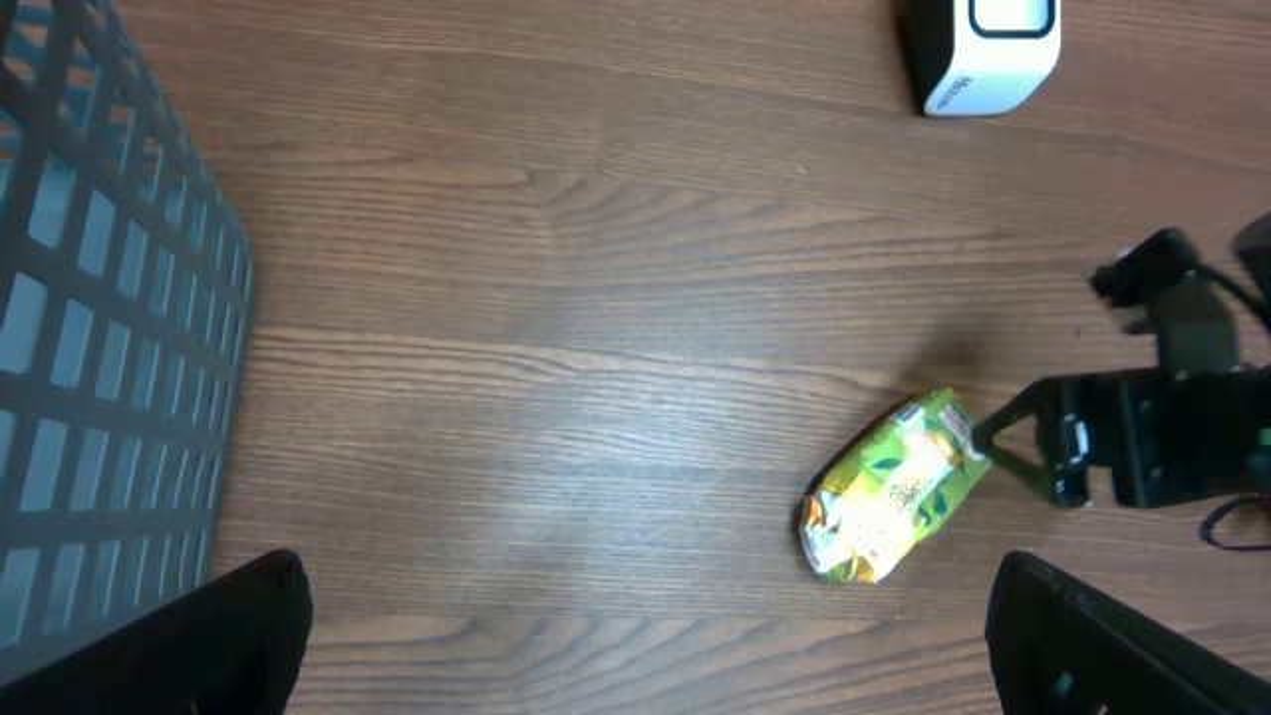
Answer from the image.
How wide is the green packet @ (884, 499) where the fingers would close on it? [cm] 6.8 cm
